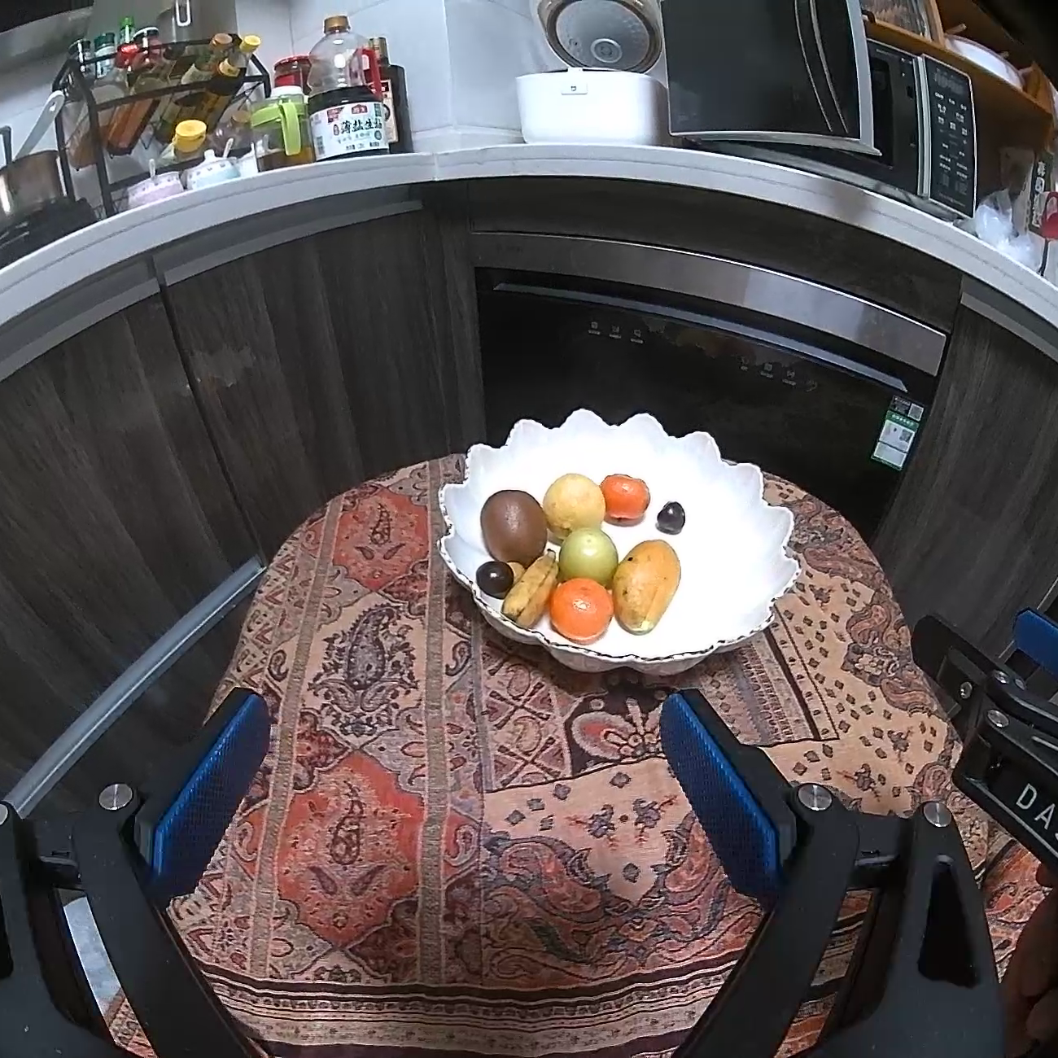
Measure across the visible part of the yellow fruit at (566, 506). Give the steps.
Actual span ~ 5.1 cm
Edge pixels: (545, 514), (602, 494)
Span in the image = sqrt((602 - 545)**2 + (514 - 494)**2) = 60 px
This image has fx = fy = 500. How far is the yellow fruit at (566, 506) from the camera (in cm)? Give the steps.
Distance from the camera = focal length * actual span / span in the image = 500 * 5.1 / 60 = 42.5 cm
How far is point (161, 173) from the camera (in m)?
0.442
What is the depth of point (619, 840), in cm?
25.2
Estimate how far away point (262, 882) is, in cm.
24.0
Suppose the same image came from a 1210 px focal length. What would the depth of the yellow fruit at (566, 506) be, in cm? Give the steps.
Distance from the camera = focal length * actual span / span in the image = 1210 * 5.1 / 60 = 102.8 cm
